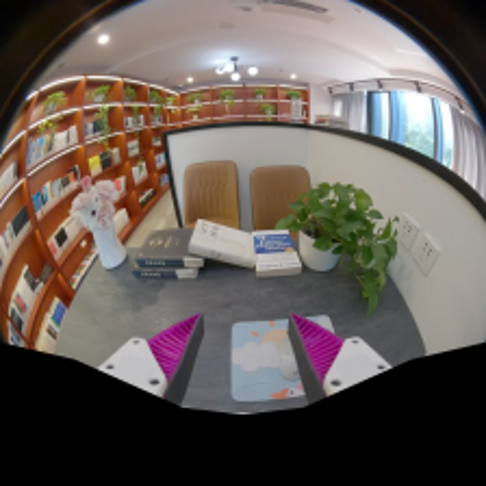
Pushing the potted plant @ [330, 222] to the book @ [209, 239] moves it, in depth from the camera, farther
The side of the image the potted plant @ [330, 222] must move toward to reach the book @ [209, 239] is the left.
